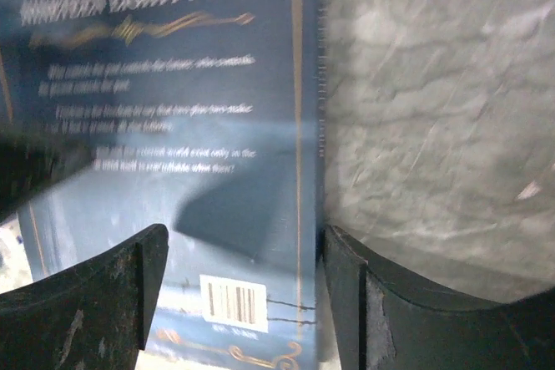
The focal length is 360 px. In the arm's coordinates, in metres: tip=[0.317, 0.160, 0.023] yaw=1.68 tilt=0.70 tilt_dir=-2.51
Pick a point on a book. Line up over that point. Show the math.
Book: pixel (169, 75)
Going straight down, the gripper lands at: (243, 235)
Error right in the image: about -0.030 m
Error up in the image: about 0.064 m
Image right, in the arm's axes = (cos(yaw), sin(yaw)) = (cos(1.68), sin(1.68)) = (-0.109, 0.994)
Image up, in the arm's axes = (-sin(yaw), cos(yaw)) = (-0.994, -0.109)
Move = error right * image right + error up * image up = -0.030 * (-0.109, 0.994) + 0.064 * (-0.994, -0.109) = (-0.060, -0.037) m
Goal = tip + move = (0.317, 0.160) + (-0.060, -0.037) = (0.257, 0.123) m
Length of the move = sqrt((-0.060)^2 + (-0.037)^2) = 0.070 m
Lined up already (within 0.02 m)? 0.070 >= 0.02, so no
